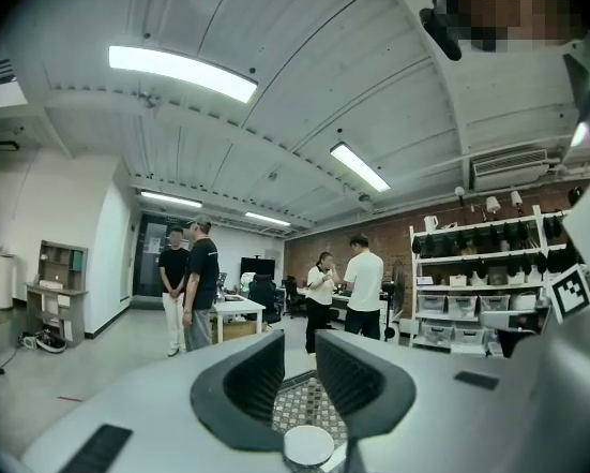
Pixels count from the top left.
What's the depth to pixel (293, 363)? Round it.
173 centimetres
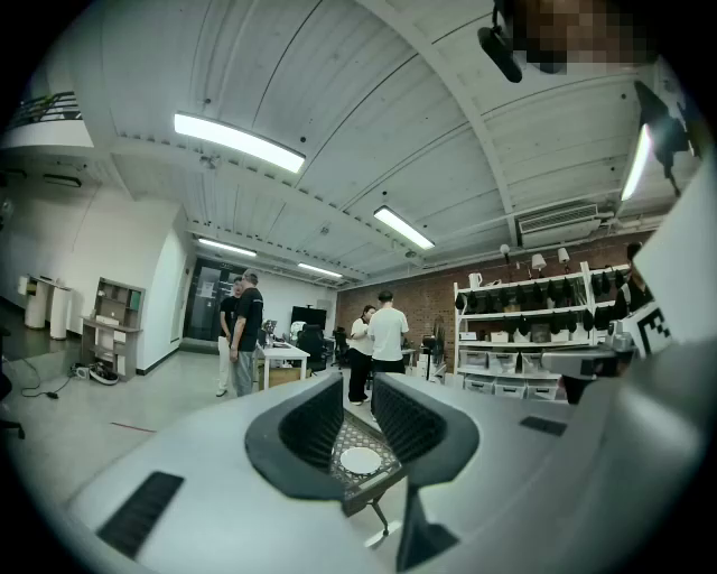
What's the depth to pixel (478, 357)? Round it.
212 centimetres
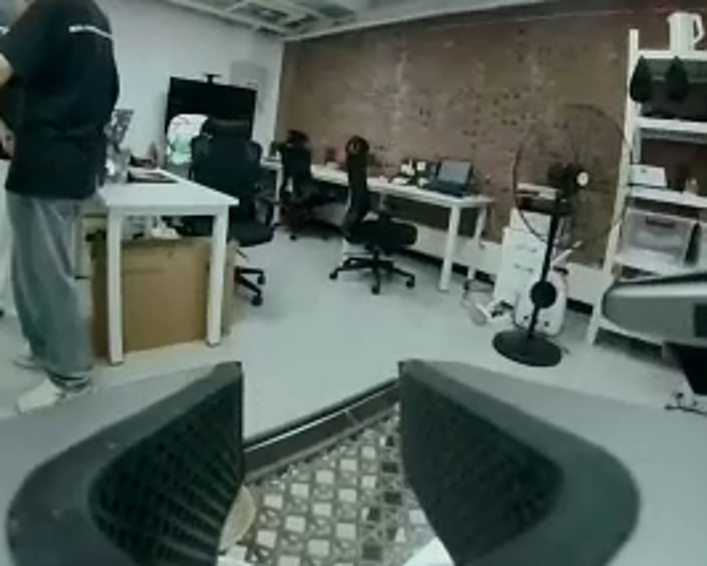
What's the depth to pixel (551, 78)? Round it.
284 centimetres
